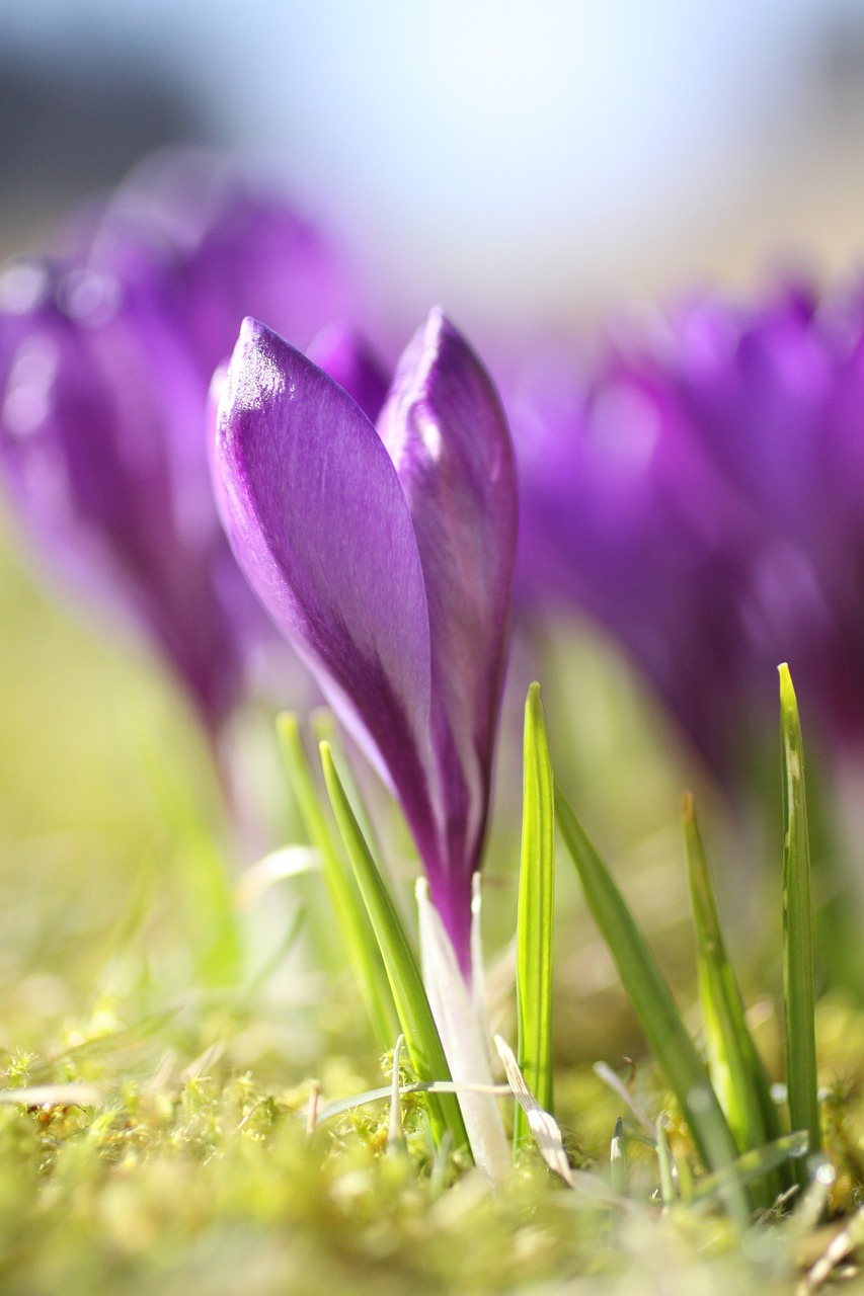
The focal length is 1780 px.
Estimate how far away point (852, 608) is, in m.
0.180
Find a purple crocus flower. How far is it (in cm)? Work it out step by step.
Location: (386, 564)
Edges: (261, 325), (463, 968)
Size in pixels = √((463 - 261)² + (968 - 325)²) = 674 px
Actual size ≈ 5.1 cm
Depth = focal length · actual size / size in pixels = 1780 · 5.1 / 674 = 13.5 cm
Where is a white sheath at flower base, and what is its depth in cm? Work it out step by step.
Location: (461, 1038)
Edges: (419, 880), (499, 1181)
Size in pixels = √((499 - 419)² + (1181 - 880)²) = 311 px
Actual size ≈ 2.4 cm
Depth = focal length · actual size / size in pixels = 1780 · 2.4 / 311 = 13.7 cm
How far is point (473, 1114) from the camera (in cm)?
13.3
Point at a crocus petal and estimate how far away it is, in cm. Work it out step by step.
Location: (457, 574)
Edges: (436, 310), (462, 943)
Size in pixels = √((462 - 436)² + (943 - 310)²) = 634 px
Actual size ≈ 4.8 cm
Depth = focal length · actual size / size in pixels = 1780 · 4.8 / 634 = 13.5 cm
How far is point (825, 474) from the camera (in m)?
0.175
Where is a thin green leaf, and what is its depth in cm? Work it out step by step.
Location: (795, 928)
Edges: (784, 664), (803, 1185)
Size in pixels = √((803 - 784)² + (1185 - 664)²) = 521 px
Actual size ≈ 3.8 cm
Depth = focal length · actual size / size in pixels = 1780 · 3.8 / 521 = 13.0 cm
